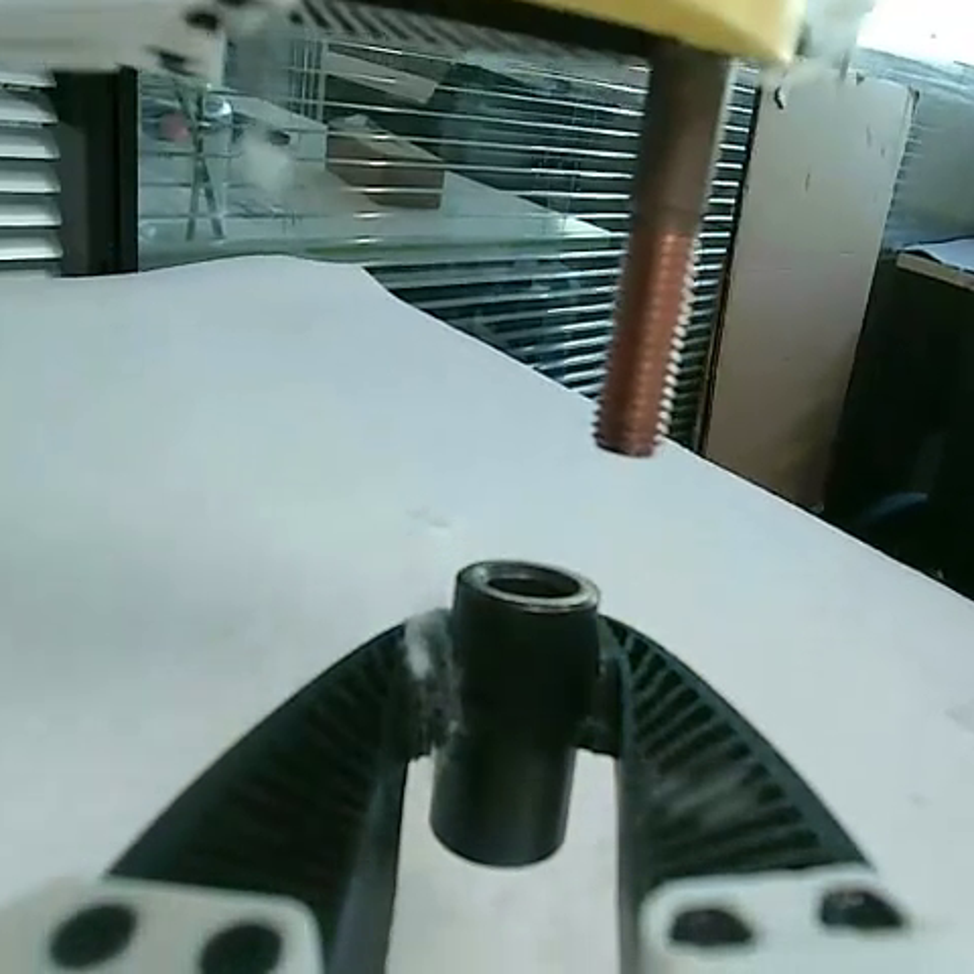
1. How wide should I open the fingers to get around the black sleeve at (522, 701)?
2.0 centimetres
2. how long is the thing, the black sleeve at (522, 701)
4.2 centimetres
